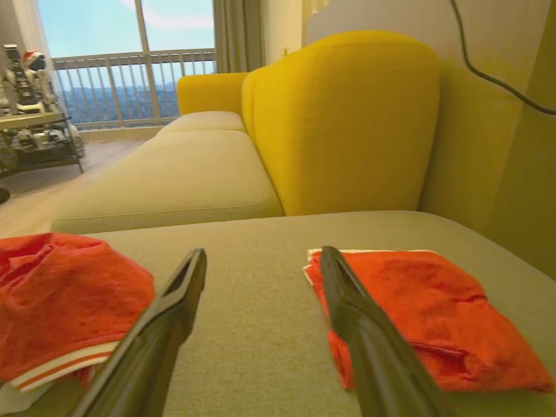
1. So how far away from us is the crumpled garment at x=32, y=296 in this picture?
20.1 centimeters
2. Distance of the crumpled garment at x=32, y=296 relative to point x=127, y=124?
399.9 centimeters
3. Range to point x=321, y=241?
42.1 centimeters
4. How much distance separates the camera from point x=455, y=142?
56.7 centimeters
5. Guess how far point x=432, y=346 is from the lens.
21.9 centimeters
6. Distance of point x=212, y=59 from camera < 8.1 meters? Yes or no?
yes
